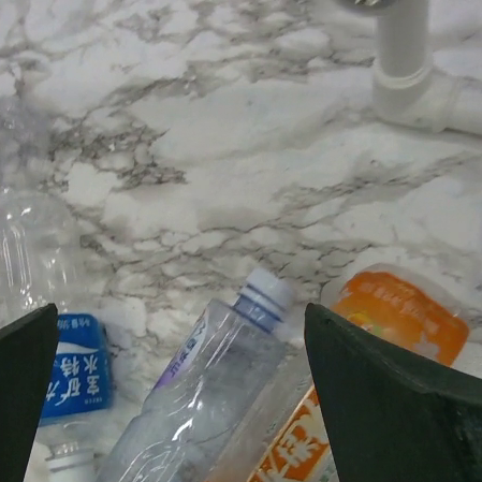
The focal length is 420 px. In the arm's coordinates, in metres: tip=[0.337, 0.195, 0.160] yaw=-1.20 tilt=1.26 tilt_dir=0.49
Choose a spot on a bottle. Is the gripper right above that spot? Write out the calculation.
Bottle: pixel (152, 475)
Where the gripper would land: (256, 356)
Offset right in the image ≈ -0.066 m
Offset up in the image ≈ -0.065 m
Image right, in the arm's axes = (cos(yaw), sin(yaw)) = (cos(-1.20), sin(-1.20)) = (0.362, -0.932)
Image up, in the arm's axes = (-sin(yaw), cos(yaw)) = (0.932, 0.362)
Move = offset right × image right + offset up × image up = -0.066 × (0.362, -0.932) + (-0.065) × (0.932, 0.362) = (-0.084, 0.038) m
Goal = tip + move = (0.337, 0.195) + (-0.084, 0.038) = (0.253, 0.233) m
Distance to move = √((-0.084)² + 0.038²) = 0.092 m
Lined up (within 0.02 m)? 0.092 ≥ 0.02, so no
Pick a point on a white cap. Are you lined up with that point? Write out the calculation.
White cap: pixel (71, 471)
Where the gripper would land: (256, 356)
Offset right in the image ≈ -0.141 m
Offset up in the image ≈ -0.067 m
Image right, in the arm's axes = (cos(yaw), sin(yaw)) = (cos(-1.20), sin(-1.20)) = (0.362, -0.932)
Image up, in the arm's axes = (-sin(yaw), cos(yaw)) = (0.932, 0.362)
Move = offset right × image right + offset up × image up = -0.141 × (0.362, -0.932) + (-0.067) × (0.932, 0.362) = (-0.113, 0.107) m
Goal = tip + move = (0.337, 0.195) + (-0.113, 0.107) = (0.224, 0.302) m
Distance to move = √((-0.113)² + 0.107²) = 0.156 m
Lined up (within 0.02 m)? 0.156 ≥ 0.02, so no
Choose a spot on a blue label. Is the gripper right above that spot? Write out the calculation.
Blue label: pixel (78, 389)
Where the gripper would land: (256, 356)
Offset right in the image ≈ -0.123 m
Offset up in the image ≈ -0.013 m
Image right, in the arm's axes = (cos(yaw), sin(yaw)) = (cos(-1.20), sin(-1.20)) = (0.362, -0.932)
Image up, in the arm's axes = (-sin(yaw), cos(yaw)) = (0.932, 0.362)
Move = offset right × image right + offset up × image up = -0.123 × (0.362, -0.932) + (-0.013) × (0.932, 0.362) = (-0.057, 0.110) m
Goal = tip + move = (0.337, 0.195) + (-0.057, 0.110) = (0.280, 0.305) m
Distance to move = √((-0.057)² + 0.110²) = 0.124 m
Lined up (within 0.02 m)? 0.124 ≥ 0.02, so no
